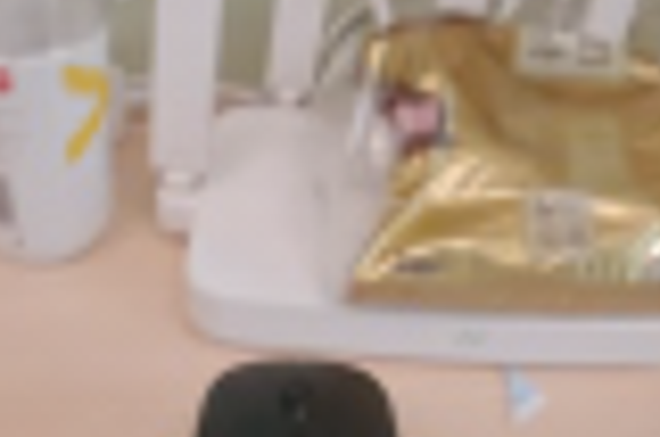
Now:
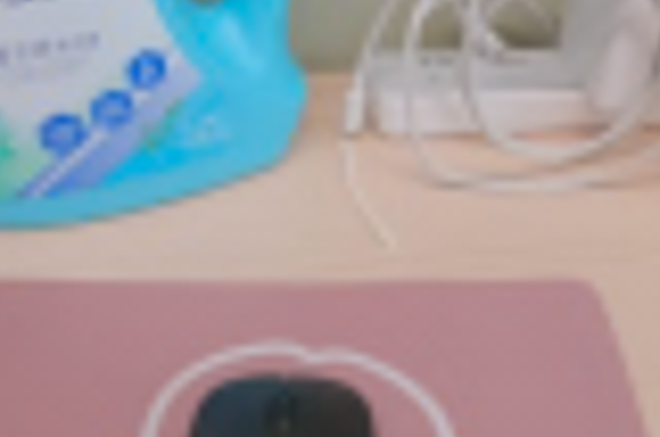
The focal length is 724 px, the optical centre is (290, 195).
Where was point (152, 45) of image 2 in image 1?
out of view
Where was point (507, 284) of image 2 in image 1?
out of view
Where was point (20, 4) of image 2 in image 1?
out of view
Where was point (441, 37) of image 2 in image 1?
out of view
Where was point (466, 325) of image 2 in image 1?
out of view
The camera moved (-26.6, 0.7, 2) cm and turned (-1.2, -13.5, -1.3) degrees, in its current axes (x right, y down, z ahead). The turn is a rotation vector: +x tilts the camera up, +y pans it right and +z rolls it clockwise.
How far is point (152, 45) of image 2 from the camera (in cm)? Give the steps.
Same point in image 1: out of view, so can't triangulate
Estimated depth ≈ 27.1 cm
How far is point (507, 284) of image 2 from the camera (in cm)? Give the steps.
Same point in image 1: out of view, so can't triangulate
Estimated depth ≈ 28.0 cm
